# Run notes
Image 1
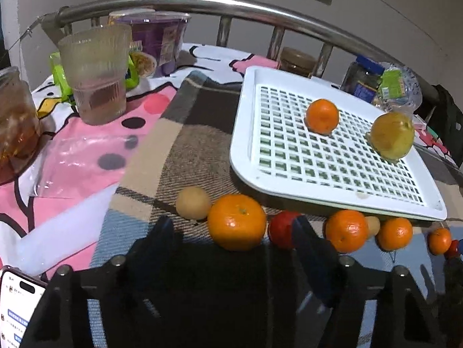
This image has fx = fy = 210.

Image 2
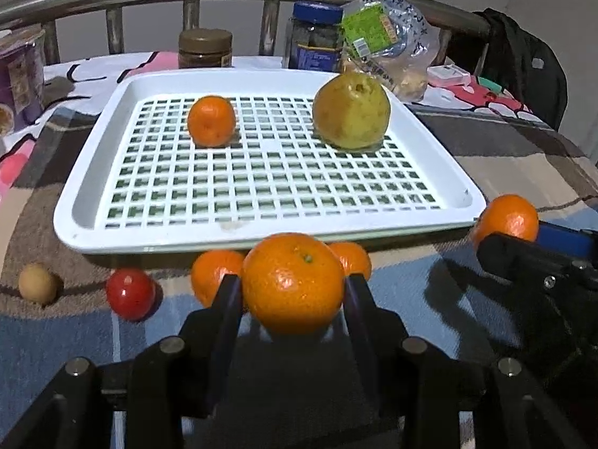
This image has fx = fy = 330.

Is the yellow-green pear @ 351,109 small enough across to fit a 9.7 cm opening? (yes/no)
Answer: Yes
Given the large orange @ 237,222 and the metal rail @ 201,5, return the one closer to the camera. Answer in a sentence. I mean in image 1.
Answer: Of the two, the large orange @ 237,222 and the metal rail @ 201,5, the one nearest the camera is the large orange.
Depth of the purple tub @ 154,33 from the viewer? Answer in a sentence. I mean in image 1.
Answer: The purple tub @ 154,33 has a depth from the camera of 24.8 cm.
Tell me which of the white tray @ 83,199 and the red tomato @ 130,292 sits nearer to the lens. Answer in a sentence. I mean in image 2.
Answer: Between the white tray @ 83,199 and the red tomato @ 130,292, the one closer to the camera is the red tomato.
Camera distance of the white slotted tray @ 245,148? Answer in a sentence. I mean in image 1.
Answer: From the lens, the white slotted tray @ 245,148 is about 16.8 cm away.
